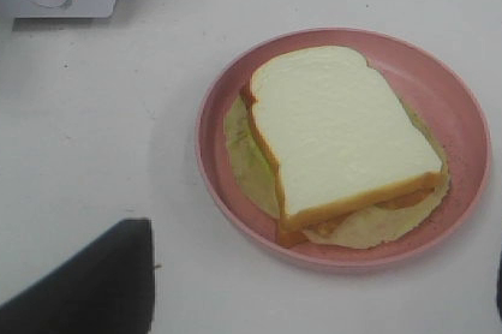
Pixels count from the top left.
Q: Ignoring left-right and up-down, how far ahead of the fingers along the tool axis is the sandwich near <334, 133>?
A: approx. 10.1 in
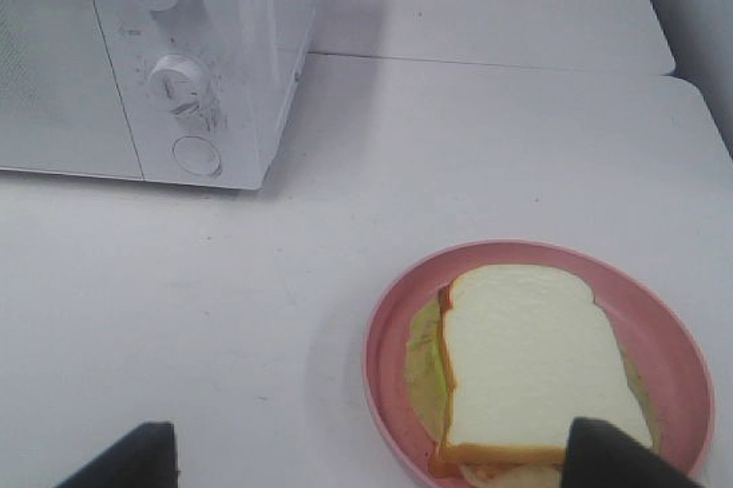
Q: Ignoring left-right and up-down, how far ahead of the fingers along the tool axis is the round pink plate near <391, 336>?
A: approx. 11.5 in
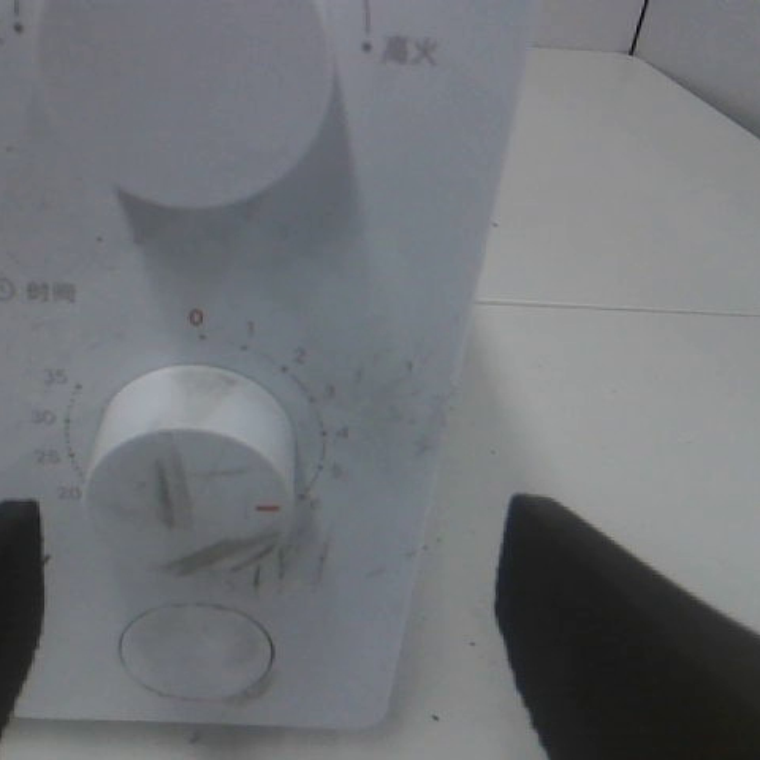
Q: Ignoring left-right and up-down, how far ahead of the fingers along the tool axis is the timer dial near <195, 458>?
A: approx. 0.6 in
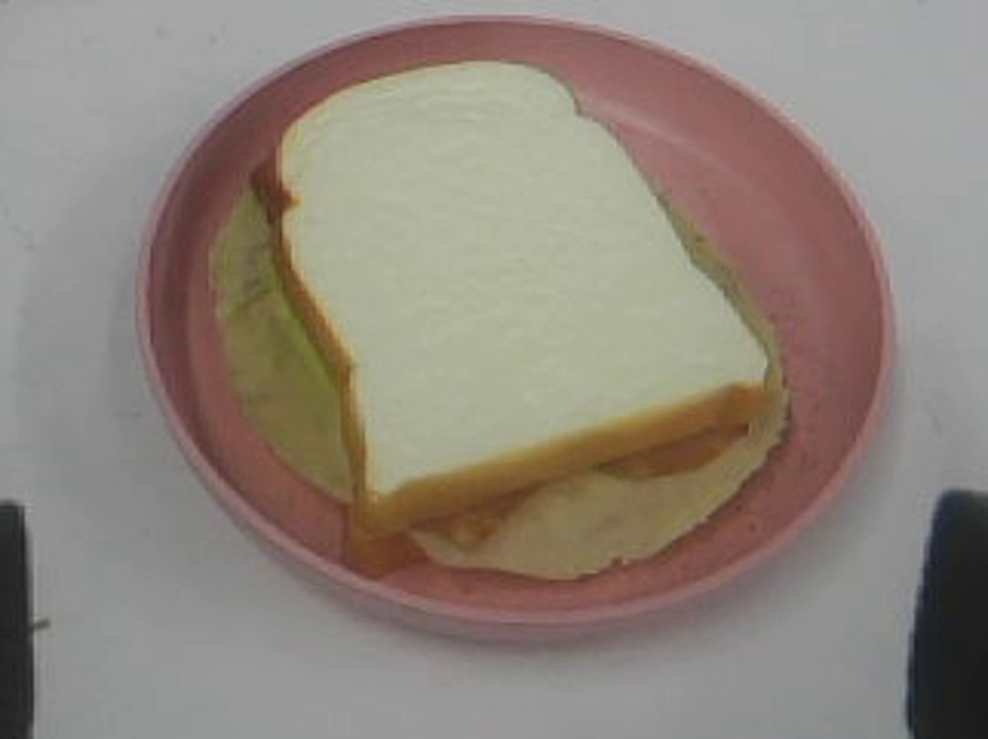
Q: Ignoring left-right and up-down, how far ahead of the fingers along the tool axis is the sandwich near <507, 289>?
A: approx. 10.1 in
